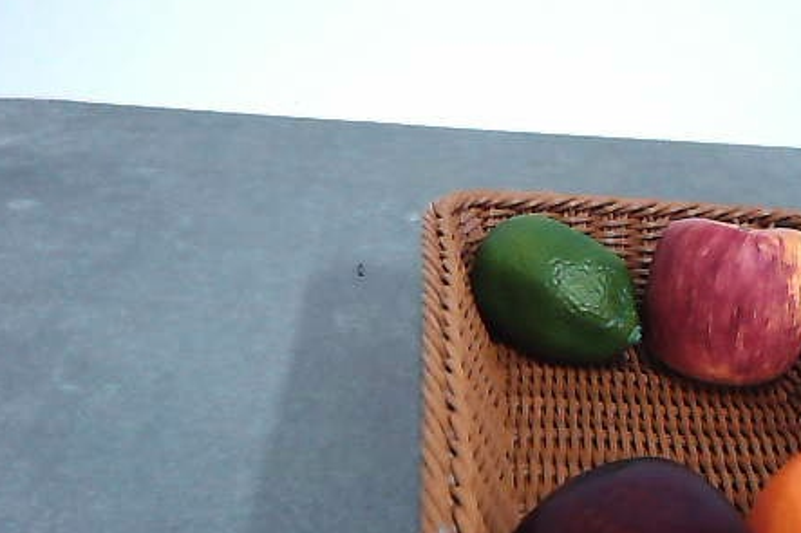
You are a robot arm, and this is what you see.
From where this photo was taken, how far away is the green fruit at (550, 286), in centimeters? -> 34.8 centimeters
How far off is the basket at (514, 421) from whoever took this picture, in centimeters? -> 33.6 centimeters
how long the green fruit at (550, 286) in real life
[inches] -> 3.2 inches
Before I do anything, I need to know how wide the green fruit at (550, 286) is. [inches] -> 2.2 inches
